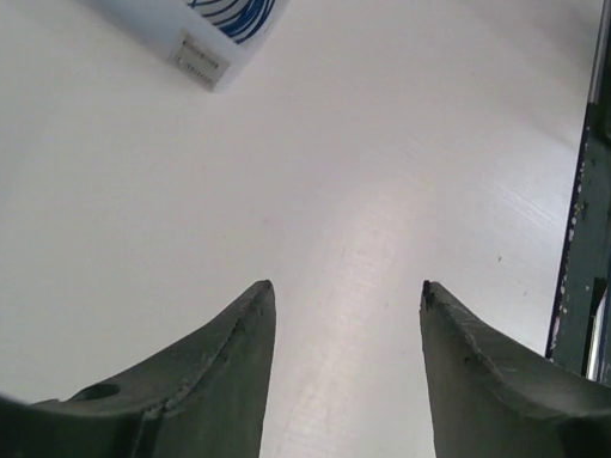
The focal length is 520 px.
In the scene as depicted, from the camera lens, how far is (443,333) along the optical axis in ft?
0.353

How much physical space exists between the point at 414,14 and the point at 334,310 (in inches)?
9.52

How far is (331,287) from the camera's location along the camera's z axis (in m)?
0.329

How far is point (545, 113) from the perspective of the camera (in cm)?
45.2

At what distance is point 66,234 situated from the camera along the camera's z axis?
27.0 centimetres

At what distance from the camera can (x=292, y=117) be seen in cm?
33.7

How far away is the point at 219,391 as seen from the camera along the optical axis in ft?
0.282

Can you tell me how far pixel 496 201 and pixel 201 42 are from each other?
10.16 inches

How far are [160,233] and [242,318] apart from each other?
0.622 ft

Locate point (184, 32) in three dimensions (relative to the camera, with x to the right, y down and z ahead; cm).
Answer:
(-6.3, -10.3, 27.5)

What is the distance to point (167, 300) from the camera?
28.5 centimetres

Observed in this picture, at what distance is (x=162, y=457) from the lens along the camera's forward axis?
0.205ft

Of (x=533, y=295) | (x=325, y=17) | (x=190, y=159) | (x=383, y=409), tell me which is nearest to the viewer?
(x=190, y=159)

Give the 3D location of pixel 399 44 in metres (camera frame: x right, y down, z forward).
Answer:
(0.072, -0.141, 0.387)

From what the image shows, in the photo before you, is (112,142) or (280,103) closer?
(112,142)

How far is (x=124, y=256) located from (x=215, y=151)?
8.0cm

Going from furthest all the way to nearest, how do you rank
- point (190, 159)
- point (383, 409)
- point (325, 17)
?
point (325, 17) → point (383, 409) → point (190, 159)

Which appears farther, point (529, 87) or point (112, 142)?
point (529, 87)

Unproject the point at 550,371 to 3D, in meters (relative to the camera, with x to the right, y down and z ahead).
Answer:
(0.040, 0.023, 0.080)

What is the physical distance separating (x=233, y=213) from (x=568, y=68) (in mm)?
373

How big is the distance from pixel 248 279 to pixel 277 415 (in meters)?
0.081

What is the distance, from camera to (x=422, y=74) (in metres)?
0.393

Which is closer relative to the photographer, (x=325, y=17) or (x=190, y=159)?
(x=190, y=159)
